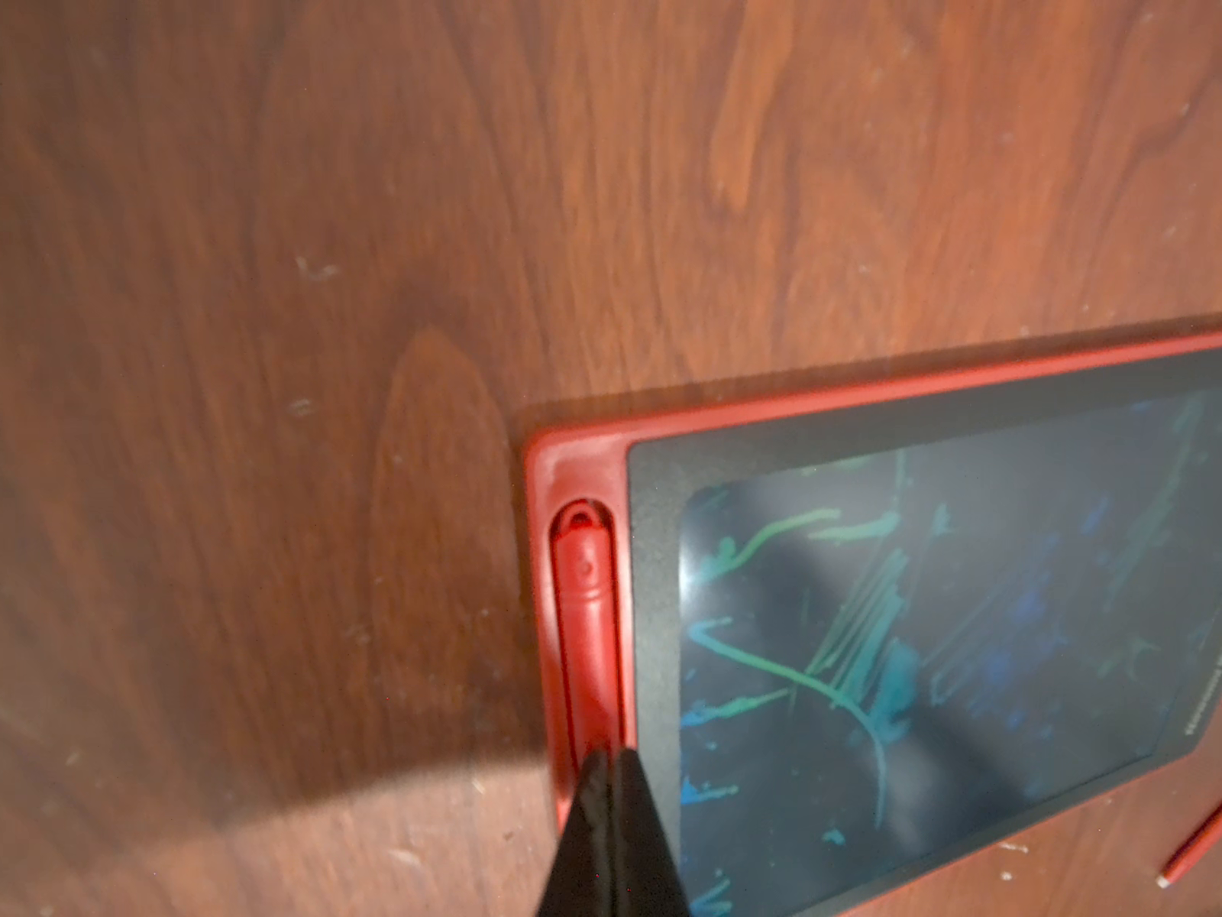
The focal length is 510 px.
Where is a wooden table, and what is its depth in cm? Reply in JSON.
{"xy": [211, 318], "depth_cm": 5.9}
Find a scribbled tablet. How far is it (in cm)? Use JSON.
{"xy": [925, 620], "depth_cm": 11.0}
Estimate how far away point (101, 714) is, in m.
0.071
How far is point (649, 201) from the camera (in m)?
0.069
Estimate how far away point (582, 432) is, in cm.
7.4
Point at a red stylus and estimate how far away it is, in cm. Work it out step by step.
Pixel: (585, 620)
Opposite edges: (578, 502), (597, 748)
Apparent size = √((597 - 578)² + (748 - 502)²) = 247 px
Physical size ≈ 4.2 cm
Depth = focal length × physical size / apparent size = 510 × 4.2 / 247 = 8.7 cm
